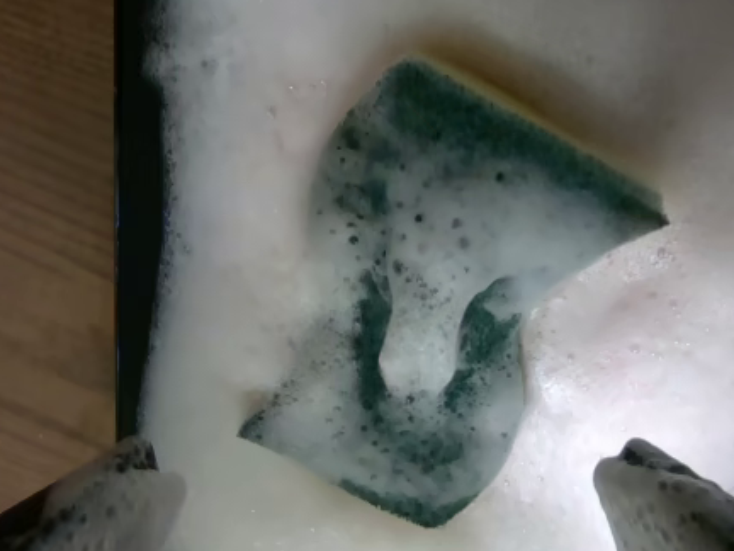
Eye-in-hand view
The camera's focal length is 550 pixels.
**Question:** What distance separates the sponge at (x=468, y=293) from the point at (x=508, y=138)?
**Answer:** The straight-line distance between the sponge at (x=468, y=293) and the point at (x=508, y=138) is 3.8cm.

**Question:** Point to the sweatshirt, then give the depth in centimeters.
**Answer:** I can't see the sweatshirt here.

